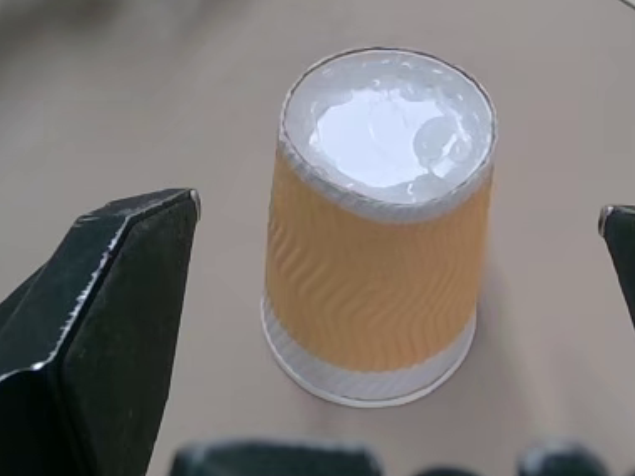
In this image, which is closer: the point at <574, 40> or the point at <390, 106>? The point at <390, 106>
Distance from camera: which is greater, the point at <326, 428> or the point at <286, 29>? The point at <286, 29>
From this vantage point, how far off is the point at <57, 37>? 32.0 cm
Using depth, how far is the point at <574, 40> from the point at <622, 221>? 26.0 cm
The point at <174, 202> is how far from the camera? 9.5 cm
